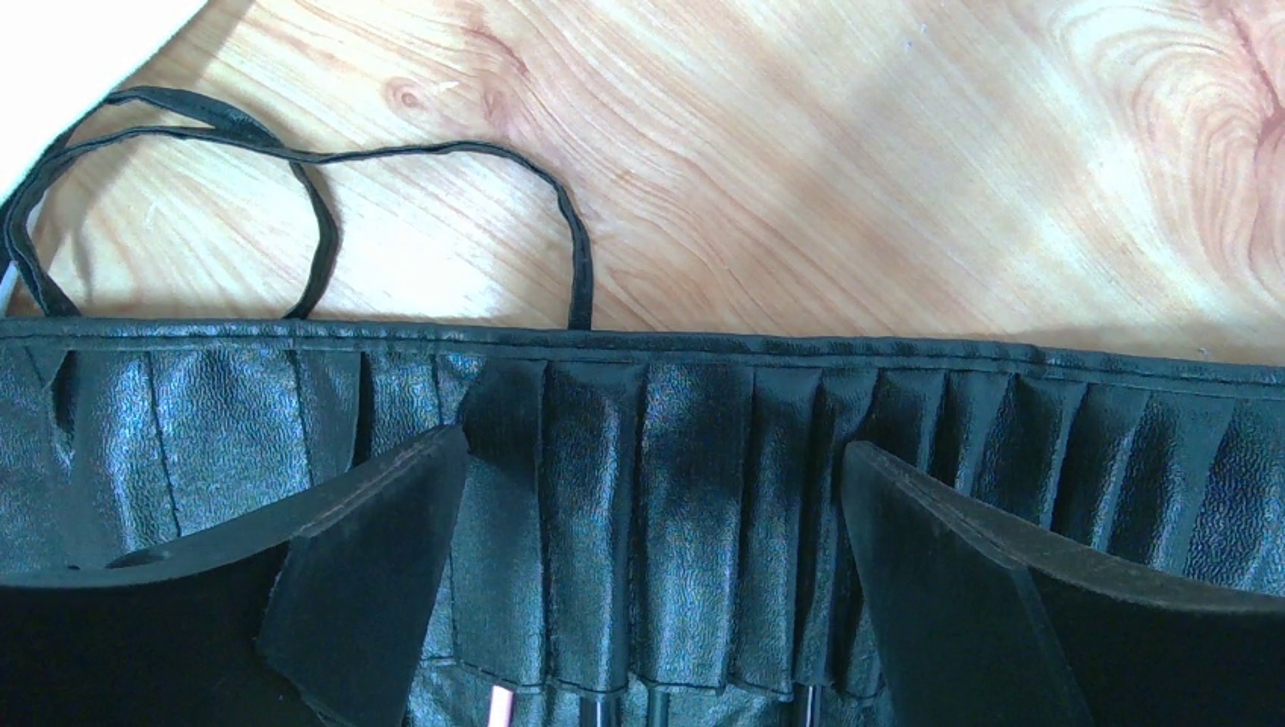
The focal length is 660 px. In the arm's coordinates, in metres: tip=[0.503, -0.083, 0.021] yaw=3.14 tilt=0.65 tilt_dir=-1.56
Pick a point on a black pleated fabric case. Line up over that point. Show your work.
Black pleated fabric case: pixel (649, 571)
Where the gripper would land: (651, 451)
Error right in the picture ≈ 0.000 m
Error up in the picture ≈ -0.024 m
Picture right, in the arm's axes = (cos(yaw), sin(yaw)) = (cos(3.14), sin(3.14)) = (-1.000, 0.002)
Picture up, in the arm's axes = (-sin(yaw), cos(yaw)) = (-0.002, -1.000)
Move = error right * picture right + error up * picture up = 0.000 * (-1.000, 0.002) + (-0.024) * (-0.002, -1.000) = (0.000, 0.024) m
Goal = tip + move = (0.503, -0.083) + (0.000, 0.024) = (0.503, -0.059) m
Length of the move = sqrt(0.000^2 + 0.024^2) = 0.024 m
Lined up already (within 0.02 m)? 0.024 >= 0.02, so no
